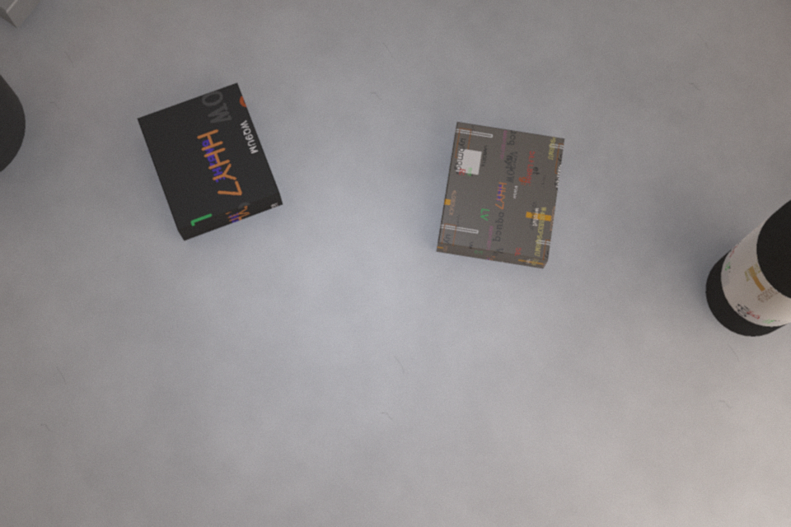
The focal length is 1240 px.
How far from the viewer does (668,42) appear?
0.872 m

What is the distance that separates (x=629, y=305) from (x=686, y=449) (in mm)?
102

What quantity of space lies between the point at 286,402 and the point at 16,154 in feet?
0.829

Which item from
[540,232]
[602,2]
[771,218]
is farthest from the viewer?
[602,2]

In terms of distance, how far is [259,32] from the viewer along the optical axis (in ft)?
2.853

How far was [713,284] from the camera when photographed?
2.660 ft

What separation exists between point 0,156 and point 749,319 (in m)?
0.502

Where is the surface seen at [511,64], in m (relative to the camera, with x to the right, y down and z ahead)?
(0.081, -0.139, 0.867)

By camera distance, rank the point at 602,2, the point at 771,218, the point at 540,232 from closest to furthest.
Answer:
the point at 771,218, the point at 540,232, the point at 602,2

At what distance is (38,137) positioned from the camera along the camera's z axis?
85.0 cm

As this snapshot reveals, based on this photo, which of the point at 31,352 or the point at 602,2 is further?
the point at 602,2

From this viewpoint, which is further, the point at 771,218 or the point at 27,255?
the point at 27,255

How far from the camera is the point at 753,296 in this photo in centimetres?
74.8

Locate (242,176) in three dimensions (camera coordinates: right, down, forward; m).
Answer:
(-0.101, -0.057, 0.816)

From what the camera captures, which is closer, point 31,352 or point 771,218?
point 771,218

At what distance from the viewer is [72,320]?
82.2cm

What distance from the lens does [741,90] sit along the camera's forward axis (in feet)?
2.837

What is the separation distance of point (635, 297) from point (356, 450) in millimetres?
213

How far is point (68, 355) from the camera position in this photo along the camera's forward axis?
2.678 feet

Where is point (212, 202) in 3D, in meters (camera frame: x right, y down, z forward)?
(-0.120, -0.040, 0.812)

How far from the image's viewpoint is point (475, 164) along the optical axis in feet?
2.700

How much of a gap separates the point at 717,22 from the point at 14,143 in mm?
495

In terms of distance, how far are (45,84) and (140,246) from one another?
136 mm
